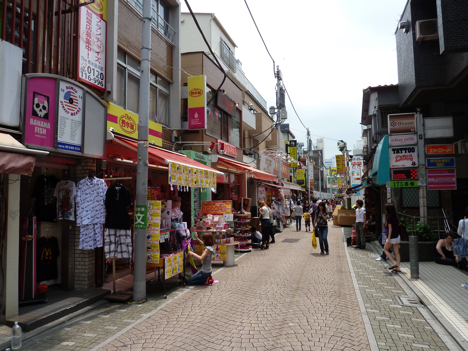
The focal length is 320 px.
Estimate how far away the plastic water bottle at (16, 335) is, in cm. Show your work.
Opposite edges: (16, 321), (16, 349)
Actual size ≈ 38.7 cm
Size in pixels = 349 - 321 = 28 px
Depth = focal length · actual size / size in pixels = 320 · 38.7 / 28 = 442.3 cm
